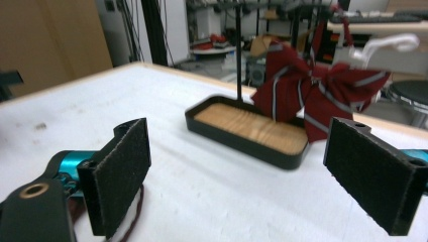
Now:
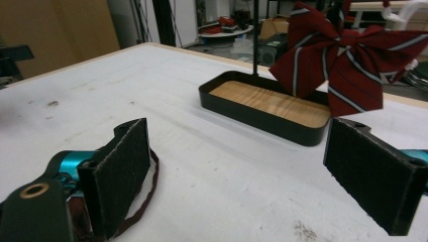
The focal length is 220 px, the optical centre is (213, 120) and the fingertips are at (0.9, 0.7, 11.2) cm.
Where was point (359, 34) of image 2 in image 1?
[328, 71]
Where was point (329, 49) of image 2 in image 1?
[303, 82]
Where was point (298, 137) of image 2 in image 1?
[278, 161]
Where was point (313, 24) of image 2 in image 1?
[287, 60]
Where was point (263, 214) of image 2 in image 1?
[242, 240]
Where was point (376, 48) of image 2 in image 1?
[343, 82]
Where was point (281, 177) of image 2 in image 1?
[260, 203]
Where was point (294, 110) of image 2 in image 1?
[275, 134]
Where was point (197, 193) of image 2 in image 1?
[180, 219]
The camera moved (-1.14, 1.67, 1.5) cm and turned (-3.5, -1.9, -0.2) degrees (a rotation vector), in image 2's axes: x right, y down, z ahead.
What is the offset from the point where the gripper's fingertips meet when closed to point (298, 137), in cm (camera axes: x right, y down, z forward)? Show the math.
Match in image 1: (278, 161)
Lens distortion: small
Corrected for the turn = (278, 161) rotated by (3.5, 1.9, 0.2) degrees = (285, 148)
Shift in x = 285 - 298 = -13 px
Pixels from centre = 285 - 213 = 72 px
Depth = (focal length · move right - pixels from centre · move ahead) / shift = (220 · (-1.14) - 72 · 1.5) / (-13) = (-250.8 - 108) / (-13) = -358.8 / (-13) = 27.6 cm
Right of the camera = (x - centre x) · depth / focal length = (298 - 213) · 27.6 / 220 = 10.7 cm
Down from the camera = (y - centre y) · depth / focal length = (137 - 120) · 27.6 / 220 = 2.1 cm
From the fingertips = (right, down, depth) - fingertips = (10.7, 2.1, 27.6) - (0.9, 0.7, 11.2) = (9.8, 1.4, 16.4) cm
Would closing now pinch that exact spot? no
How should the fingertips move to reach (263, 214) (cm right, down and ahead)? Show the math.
Match in image 1: (242, 240)
Lens distortion: small
Corrected for the turn = (242, 240) rotated by (3.5, 1.9, 0.2) degrees = (248, 224)
Shift in x = 248 - 263 = -15 px
Pixels from centre = 248 - 213 = 35 px
Depth = (focal length · move right - pixels from centre · move ahead) / shift = (220 · (-1.14) - 35 · 1.5) / (-15) = (-250.8 - 52.5) / (-15) = -303.3 / (-15) = 20.2 cm
Right of the camera = (x - centre x) · depth / focal length = (263 - 213) · 20.2 / 220 = 4.6 cm
Down from the camera = (y - centre y) · depth / focal length = (214 - 120) · 20.2 / 220 = 8.6 cm
From the fingertips = (right, down, depth) - fingertips = (4.6, 8.6, 20.2) - (0.9, 0.7, 11.2) = (3.7, 7.9, 9.0) cm
Would closing now pinch that exact spot? no
